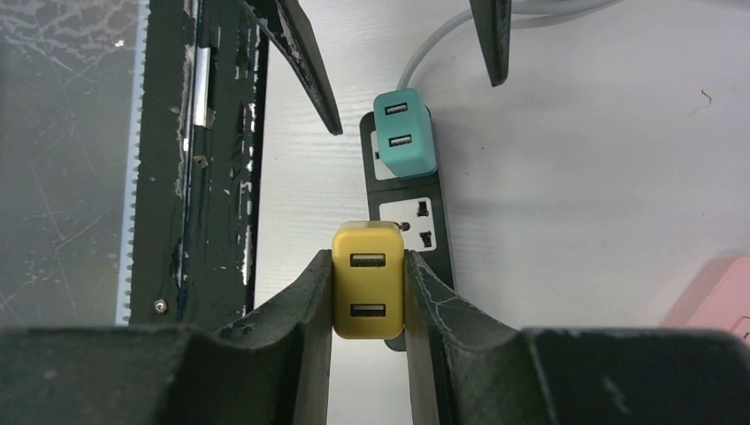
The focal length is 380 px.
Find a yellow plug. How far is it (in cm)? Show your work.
Location: (368, 241)
Edges: (368, 221), (368, 338)
Apparent size = 338 - 221 = 117 px
Real size: about 4.2 cm
Depth = focal length * real size / apparent size = 380 * 4.2 / 117 = 13.6 cm
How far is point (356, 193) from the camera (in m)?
0.288
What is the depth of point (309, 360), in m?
0.080
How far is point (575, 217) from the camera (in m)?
0.249
